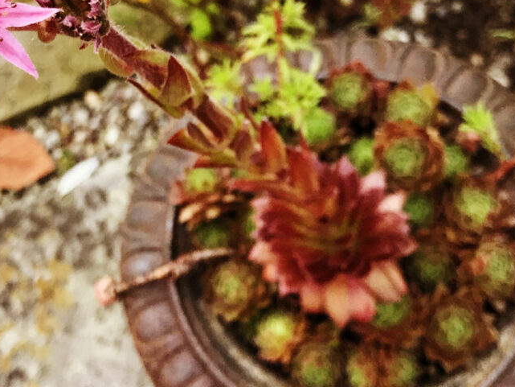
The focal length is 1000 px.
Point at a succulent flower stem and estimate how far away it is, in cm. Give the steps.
Pixel: (159, 273)
Endpoints: (96, 296), (230, 248)
Apparent size = √((230 − 96)² + (296 − 248)²) = 142 px
True size ≈ 4.5 cm
Depth = focal length × true size / apparent size = 1000 × 4.5 / 142 = 31.7 cm
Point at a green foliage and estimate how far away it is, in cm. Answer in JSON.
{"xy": [273, 34], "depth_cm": 34.3}
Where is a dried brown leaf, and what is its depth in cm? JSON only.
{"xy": [11, 158], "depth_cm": 44.4}
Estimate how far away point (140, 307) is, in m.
0.32
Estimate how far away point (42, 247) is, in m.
0.42
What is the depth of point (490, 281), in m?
0.30
